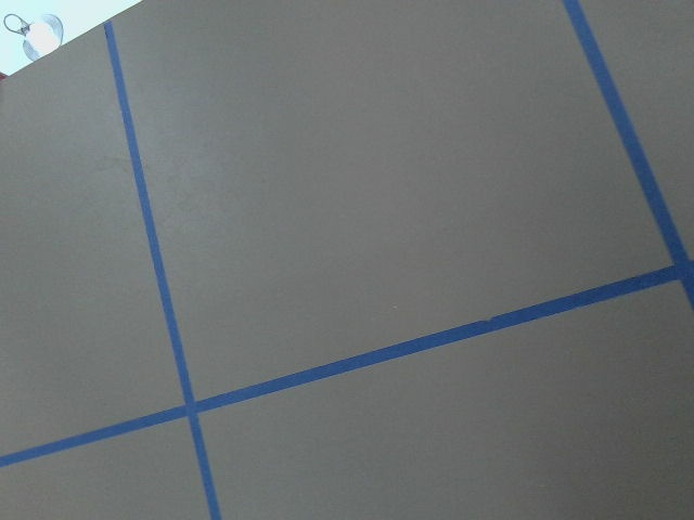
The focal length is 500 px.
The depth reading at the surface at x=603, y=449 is 13.4 in.
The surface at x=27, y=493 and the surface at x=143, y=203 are 12.2 in apart.
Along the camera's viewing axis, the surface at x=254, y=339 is 16.9 in out.
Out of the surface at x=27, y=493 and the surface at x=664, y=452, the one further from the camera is the surface at x=27, y=493.
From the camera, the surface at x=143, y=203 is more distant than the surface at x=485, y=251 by 3.9 in.
